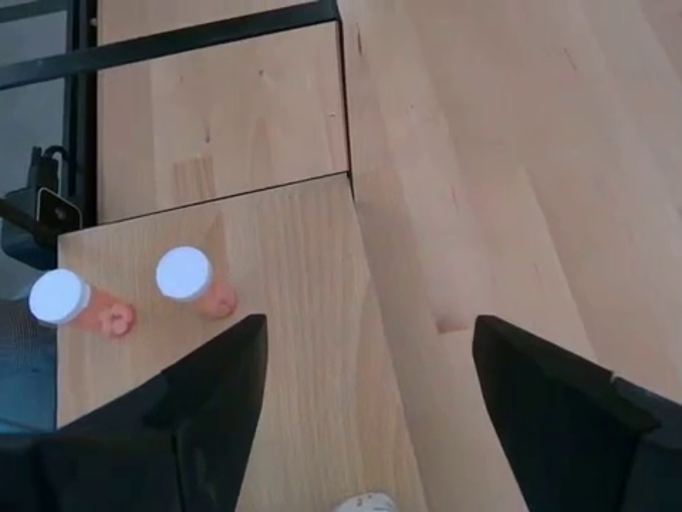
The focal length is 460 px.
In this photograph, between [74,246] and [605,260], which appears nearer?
[74,246]

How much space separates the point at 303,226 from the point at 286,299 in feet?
0.157

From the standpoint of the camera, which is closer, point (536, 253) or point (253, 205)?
point (253, 205)

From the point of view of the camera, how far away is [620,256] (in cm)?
32.0

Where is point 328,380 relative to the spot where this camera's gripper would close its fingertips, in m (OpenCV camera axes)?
(-0.016, 0.052, 0.153)

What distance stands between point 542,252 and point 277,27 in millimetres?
239

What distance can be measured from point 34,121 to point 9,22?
120 millimetres

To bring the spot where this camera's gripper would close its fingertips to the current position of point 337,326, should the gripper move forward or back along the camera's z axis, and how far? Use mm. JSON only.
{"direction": "forward", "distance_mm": 163}

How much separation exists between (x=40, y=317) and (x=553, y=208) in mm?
327

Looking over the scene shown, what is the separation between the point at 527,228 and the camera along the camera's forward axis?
33.1cm

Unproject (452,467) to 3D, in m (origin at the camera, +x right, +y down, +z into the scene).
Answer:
(0.069, 0.130, 0.284)

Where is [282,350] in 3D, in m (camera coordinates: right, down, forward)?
(-0.034, 0.055, 0.269)

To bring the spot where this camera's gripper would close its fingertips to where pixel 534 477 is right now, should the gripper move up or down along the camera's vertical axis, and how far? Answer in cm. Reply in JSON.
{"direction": "down", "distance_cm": 2.1}

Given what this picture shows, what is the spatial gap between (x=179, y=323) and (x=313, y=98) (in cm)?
21.3

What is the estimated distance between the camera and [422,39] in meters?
0.393

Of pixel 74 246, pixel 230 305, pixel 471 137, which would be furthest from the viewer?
pixel 471 137

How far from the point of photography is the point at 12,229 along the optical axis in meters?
0.284

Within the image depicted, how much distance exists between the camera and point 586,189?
33.8 cm

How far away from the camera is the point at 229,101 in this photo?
1.265 ft

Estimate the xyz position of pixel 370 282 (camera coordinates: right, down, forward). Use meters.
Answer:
(0.018, 0.016, 0.280)

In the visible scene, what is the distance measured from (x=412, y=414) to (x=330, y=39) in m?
0.313

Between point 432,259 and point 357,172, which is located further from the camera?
point 357,172

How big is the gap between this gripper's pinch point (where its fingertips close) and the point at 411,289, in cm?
21.6

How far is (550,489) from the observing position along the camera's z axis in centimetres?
7.8

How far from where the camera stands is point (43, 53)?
0.415 metres

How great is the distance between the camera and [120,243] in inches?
11.68

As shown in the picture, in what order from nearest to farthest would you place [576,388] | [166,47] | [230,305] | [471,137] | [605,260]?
[576,388]
[166,47]
[230,305]
[605,260]
[471,137]
